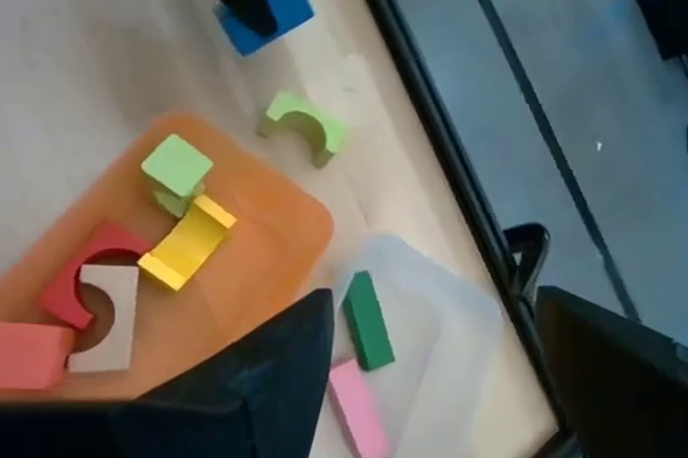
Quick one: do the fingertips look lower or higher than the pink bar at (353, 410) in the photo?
Higher.
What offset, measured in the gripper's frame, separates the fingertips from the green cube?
141 millimetres left, then 5 millimetres up, then 168 millimetres forward.
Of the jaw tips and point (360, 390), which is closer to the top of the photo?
The jaw tips.
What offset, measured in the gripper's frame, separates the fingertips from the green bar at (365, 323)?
32 millimetres left, then 129 millimetres down, then 210 millimetres forward.
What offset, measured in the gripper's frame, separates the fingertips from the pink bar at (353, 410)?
40 millimetres left, then 181 millimetres down, then 170 millimetres forward.
